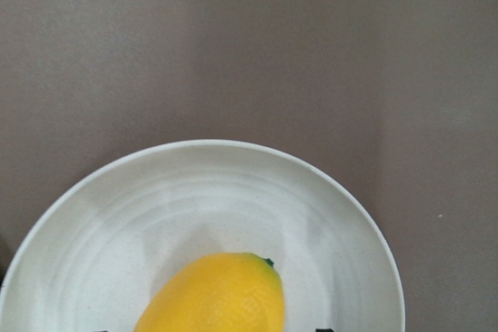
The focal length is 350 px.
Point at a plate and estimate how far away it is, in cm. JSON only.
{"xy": [172, 203], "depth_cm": 18.5}
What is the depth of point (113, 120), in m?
0.19
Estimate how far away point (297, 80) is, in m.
0.20
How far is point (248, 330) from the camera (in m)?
0.15
